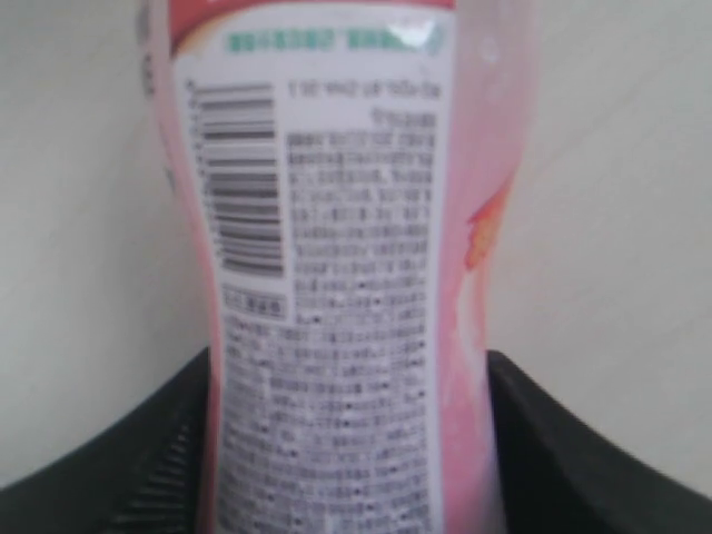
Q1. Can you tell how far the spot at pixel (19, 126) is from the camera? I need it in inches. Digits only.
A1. 5.4

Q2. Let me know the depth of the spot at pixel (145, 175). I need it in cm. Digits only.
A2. 13.5

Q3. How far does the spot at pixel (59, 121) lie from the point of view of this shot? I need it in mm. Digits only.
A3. 135

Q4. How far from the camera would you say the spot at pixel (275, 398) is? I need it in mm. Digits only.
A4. 75

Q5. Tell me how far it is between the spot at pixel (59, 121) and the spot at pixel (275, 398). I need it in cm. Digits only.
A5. 10.0

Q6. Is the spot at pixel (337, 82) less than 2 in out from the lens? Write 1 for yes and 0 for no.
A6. 0

